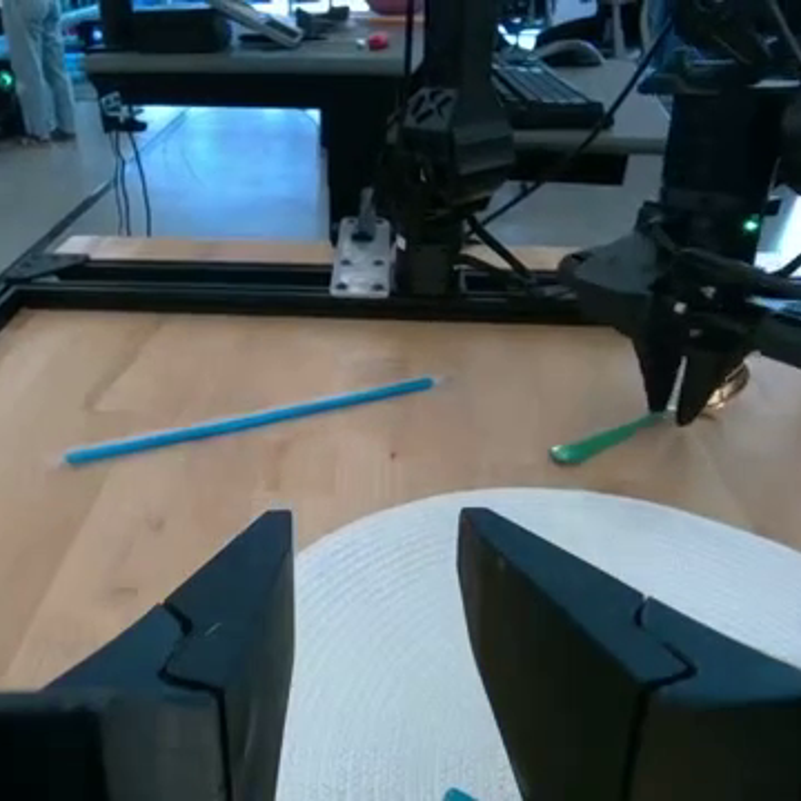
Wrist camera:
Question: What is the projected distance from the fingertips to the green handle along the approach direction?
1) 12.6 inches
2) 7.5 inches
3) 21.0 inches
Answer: 1

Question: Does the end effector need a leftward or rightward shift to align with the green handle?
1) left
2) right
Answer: 2

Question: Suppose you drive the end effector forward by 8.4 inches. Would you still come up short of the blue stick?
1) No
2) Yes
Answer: 2

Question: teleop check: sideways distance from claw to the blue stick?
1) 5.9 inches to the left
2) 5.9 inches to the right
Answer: 1

